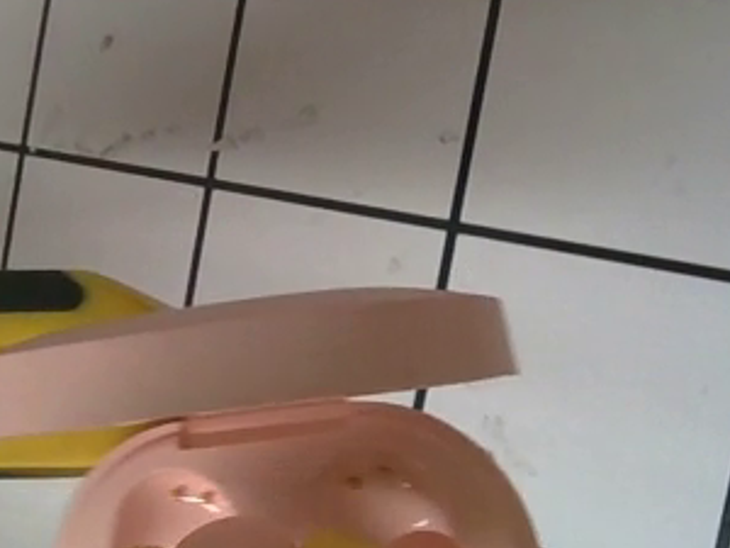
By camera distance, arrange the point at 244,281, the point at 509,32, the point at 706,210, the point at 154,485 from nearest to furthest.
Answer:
1. the point at 154,485
2. the point at 706,210
3. the point at 509,32
4. the point at 244,281

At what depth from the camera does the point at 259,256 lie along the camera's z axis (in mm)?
367

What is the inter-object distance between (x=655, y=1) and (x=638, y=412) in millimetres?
129

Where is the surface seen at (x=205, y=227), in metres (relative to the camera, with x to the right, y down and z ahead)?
(-0.063, -0.018, 0.376)

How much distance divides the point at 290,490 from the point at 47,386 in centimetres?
4.0

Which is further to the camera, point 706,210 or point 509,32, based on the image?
point 509,32

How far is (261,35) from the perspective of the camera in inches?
14.48

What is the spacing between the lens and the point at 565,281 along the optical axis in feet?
1.069

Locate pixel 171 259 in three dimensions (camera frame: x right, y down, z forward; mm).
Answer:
(-78, -6, 382)

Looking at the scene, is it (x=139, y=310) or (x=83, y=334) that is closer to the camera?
(x=83, y=334)

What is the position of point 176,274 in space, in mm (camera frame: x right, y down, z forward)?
(-76, 0, 381)

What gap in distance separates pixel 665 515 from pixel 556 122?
0.128m

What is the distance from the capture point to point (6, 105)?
0.416 metres

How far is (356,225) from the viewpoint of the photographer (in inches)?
13.90

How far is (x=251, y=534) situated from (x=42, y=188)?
0.349 metres

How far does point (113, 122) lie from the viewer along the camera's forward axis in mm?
394

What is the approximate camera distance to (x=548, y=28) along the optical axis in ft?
1.077

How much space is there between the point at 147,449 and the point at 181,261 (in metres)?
0.268

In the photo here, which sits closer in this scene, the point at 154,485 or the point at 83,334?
the point at 83,334

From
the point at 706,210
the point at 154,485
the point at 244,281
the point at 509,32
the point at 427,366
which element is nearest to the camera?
the point at 427,366

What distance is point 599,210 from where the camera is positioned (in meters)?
0.322

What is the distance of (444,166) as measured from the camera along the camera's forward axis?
34.1 centimetres
